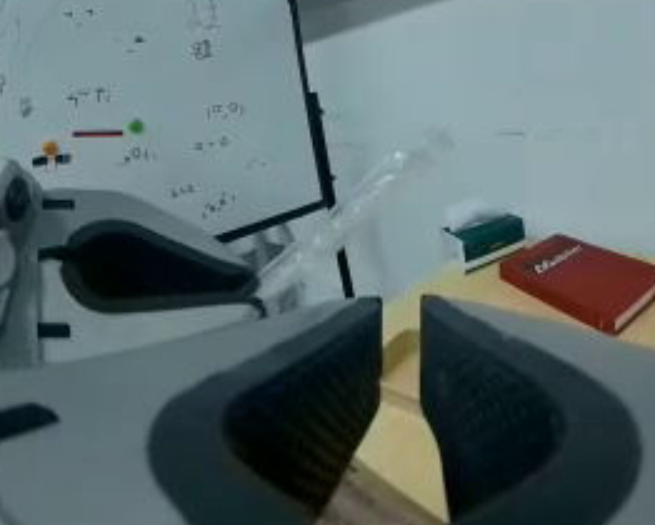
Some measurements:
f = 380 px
[request] What distance is point [523, 78] from the camera at? In m, please. Digits only.
[reply] 0.620
[request] Please compare point [501, 328] and point [523, 246] and say which is nearer to the camera.
[reply] point [501, 328]
[request] Where along the depth axis is point [453, 283], counting from the camera? In m, please. Digits only.
[reply] 0.694
[request] Find the distance between point [428, 61] and the camera. In m, please. Digits only.
[reply] 0.775
[request] Is point [281, 386] set back farther from the camera than point [353, 36]? Reply YES or NO.
[reply] NO
[request] How far are point [428, 61] and point [523, 246] from each other? In m, please. Digits only.
[reply] 0.481
